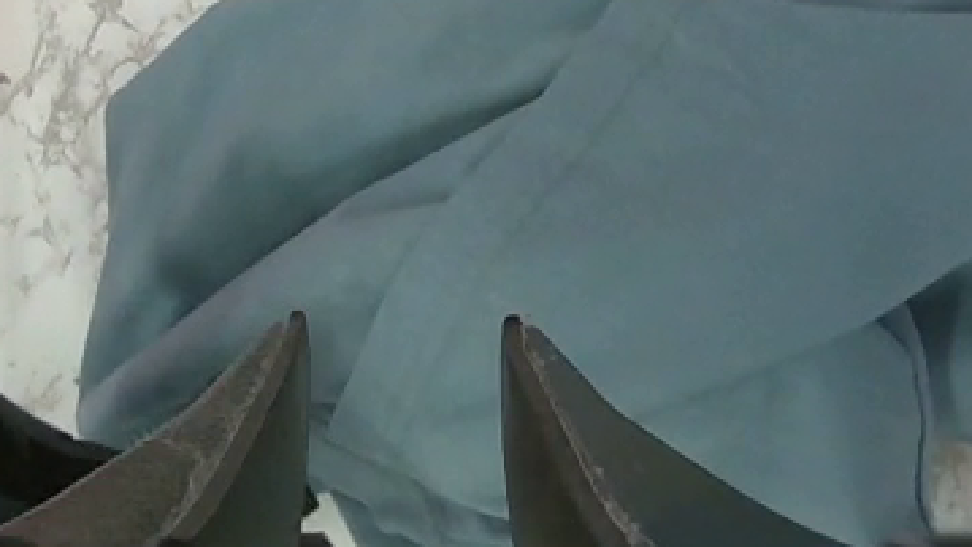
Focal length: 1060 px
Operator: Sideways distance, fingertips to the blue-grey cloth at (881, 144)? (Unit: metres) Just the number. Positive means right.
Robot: 0.118
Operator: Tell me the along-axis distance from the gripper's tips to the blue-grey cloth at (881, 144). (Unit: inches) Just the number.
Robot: 3.9
